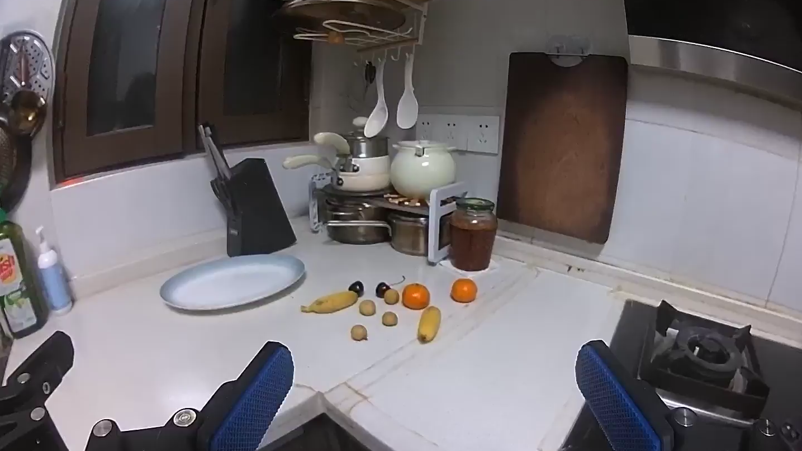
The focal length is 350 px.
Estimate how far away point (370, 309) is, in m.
0.56
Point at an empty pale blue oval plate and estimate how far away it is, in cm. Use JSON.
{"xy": [233, 283], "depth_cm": 61.5}
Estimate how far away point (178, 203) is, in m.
0.65
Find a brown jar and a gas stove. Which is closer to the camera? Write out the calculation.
Brown jar: pixel (472, 234), depth ≈ 70.9 cm
Gas stove: pixel (703, 356), depth ≈ 36.2 cm
Depths: 36.2 < 70.9
Answer: gas stove
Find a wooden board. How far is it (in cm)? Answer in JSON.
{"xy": [563, 146], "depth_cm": 66.8}
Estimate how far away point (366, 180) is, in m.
0.84
